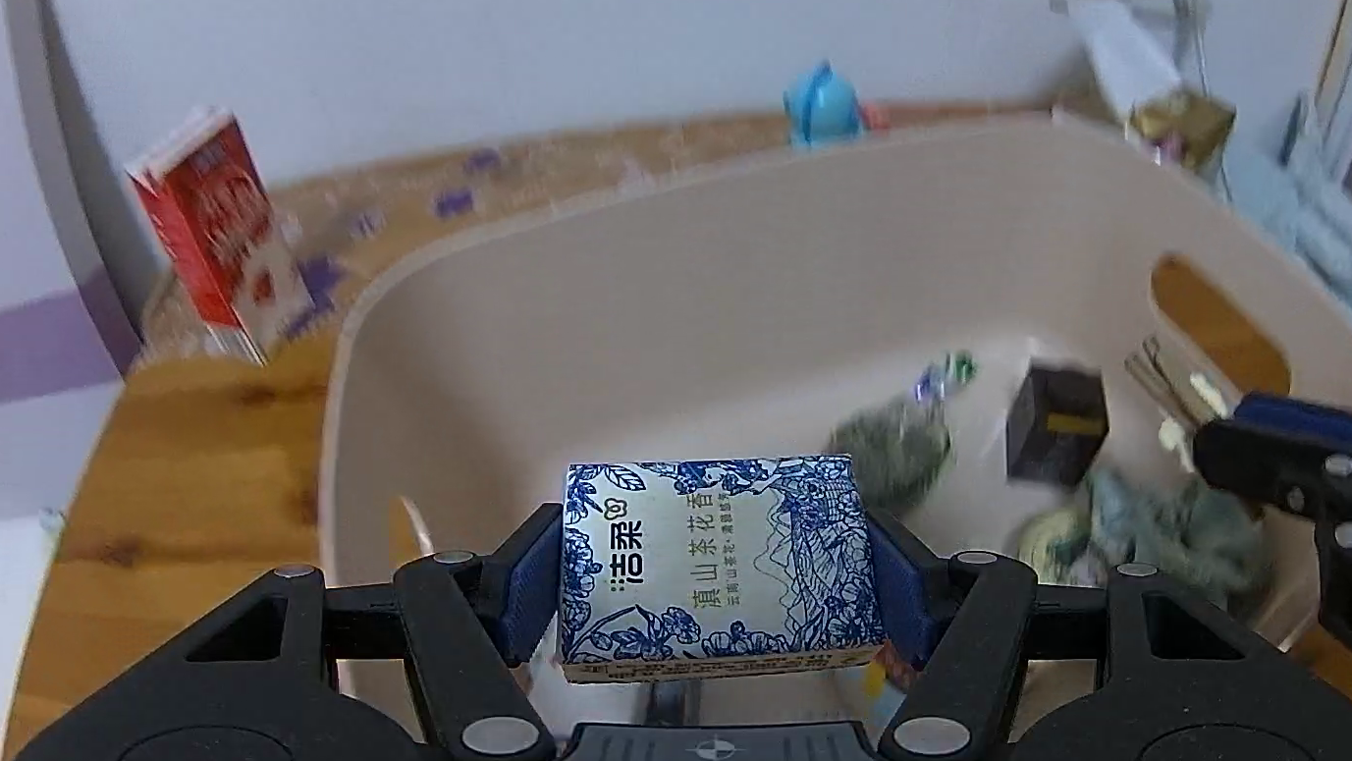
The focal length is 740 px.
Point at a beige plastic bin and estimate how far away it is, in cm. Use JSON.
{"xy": [620, 285], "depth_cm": 25.2}
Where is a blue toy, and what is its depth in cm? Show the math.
Location: (822, 101)
Edge pixels: (787, 116), (857, 95)
Size in the image = sqrt((857 - 787)**2 + (116 - 95)**2) = 73 px
Physical size ~ 4.6 cm
Distance from the camera = focal length * physical size / size in the image = 740 * 4.6 / 73 = 46.6 cm
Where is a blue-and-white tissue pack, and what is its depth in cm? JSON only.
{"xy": [713, 570], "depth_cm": 13.2}
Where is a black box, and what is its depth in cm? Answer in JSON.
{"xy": [1058, 423], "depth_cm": 25.8}
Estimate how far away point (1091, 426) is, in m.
0.254
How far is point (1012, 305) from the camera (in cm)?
32.4
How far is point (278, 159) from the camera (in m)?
0.496
